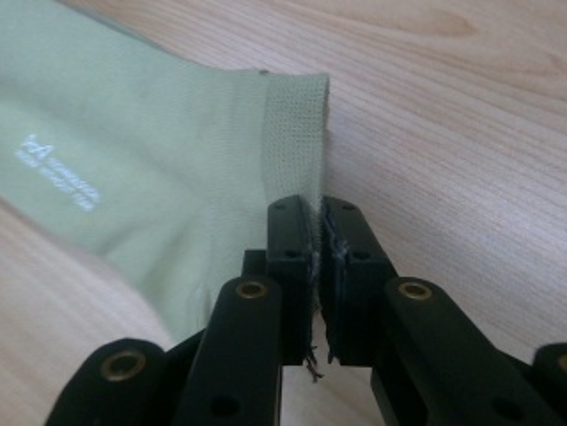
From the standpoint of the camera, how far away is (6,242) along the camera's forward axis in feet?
0.495

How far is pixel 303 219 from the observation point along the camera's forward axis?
9.4cm

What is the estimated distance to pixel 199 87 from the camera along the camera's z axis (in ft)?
0.437

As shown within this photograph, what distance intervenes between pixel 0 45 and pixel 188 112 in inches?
3.70

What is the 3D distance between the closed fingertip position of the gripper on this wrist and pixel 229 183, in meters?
0.030

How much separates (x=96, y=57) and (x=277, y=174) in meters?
0.090

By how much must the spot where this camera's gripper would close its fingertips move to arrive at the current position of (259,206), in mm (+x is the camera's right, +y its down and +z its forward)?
(-13, -10, 5)

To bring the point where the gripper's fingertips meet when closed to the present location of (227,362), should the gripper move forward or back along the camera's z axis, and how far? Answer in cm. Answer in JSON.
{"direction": "back", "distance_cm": 5.7}

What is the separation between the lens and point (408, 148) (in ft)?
0.464

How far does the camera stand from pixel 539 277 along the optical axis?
0.128 metres

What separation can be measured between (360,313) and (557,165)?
104 mm

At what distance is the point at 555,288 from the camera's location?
12.7 cm

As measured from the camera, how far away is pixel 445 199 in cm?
13.6

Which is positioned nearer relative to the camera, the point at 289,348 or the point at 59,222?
the point at 289,348

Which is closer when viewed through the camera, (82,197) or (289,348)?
(289,348)

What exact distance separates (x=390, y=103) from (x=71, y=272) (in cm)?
13.8

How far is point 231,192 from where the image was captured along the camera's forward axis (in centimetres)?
12.2

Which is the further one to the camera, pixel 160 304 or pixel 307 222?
pixel 160 304

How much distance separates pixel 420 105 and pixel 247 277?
0.339ft

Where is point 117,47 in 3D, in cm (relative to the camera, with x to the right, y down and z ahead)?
(-6.3, -6.3, 14.3)

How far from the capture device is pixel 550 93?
140 mm

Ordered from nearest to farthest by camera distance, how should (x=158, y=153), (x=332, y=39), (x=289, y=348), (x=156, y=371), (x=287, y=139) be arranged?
(x=156, y=371) → (x=289, y=348) → (x=287, y=139) → (x=158, y=153) → (x=332, y=39)

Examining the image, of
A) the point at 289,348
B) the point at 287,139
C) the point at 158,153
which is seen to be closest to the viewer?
the point at 289,348

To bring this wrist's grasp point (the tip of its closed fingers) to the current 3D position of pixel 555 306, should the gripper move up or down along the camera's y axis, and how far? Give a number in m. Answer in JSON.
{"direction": "down", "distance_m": 0.022}

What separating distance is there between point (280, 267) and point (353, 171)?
0.075 meters

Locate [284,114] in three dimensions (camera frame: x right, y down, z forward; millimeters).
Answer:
(0, -29, 114)

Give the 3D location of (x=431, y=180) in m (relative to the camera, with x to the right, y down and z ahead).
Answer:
(0.052, -0.012, 0.138)
